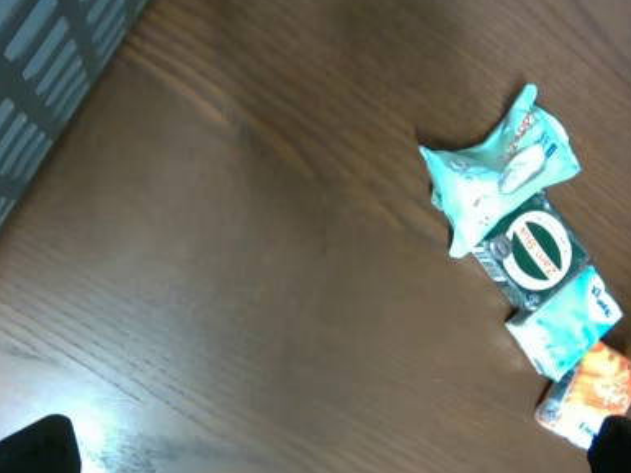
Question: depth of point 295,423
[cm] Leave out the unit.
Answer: 35.5

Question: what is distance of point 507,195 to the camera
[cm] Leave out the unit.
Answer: 35.5

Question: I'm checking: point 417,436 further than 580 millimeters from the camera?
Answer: no

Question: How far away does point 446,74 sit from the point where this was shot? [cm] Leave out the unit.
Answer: 38.9

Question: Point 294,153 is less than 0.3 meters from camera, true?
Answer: no

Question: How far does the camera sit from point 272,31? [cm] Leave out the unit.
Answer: 36.3

